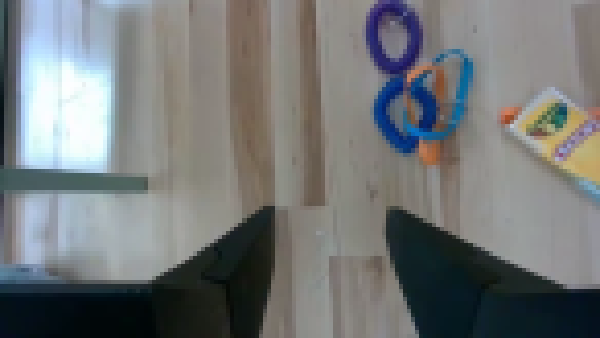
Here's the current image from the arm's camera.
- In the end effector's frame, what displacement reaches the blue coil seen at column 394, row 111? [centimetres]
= right by 6.2, up by 1.7 and forward by 14.6
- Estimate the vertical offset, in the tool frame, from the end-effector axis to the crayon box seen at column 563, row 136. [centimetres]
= up by 1.0
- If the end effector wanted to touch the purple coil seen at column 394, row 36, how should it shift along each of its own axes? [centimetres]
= right by 6.3, up by 7.4 and forward by 16.9
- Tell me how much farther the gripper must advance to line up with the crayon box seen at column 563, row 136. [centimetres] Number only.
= 9.3
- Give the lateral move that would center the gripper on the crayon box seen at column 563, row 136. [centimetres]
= right by 15.7
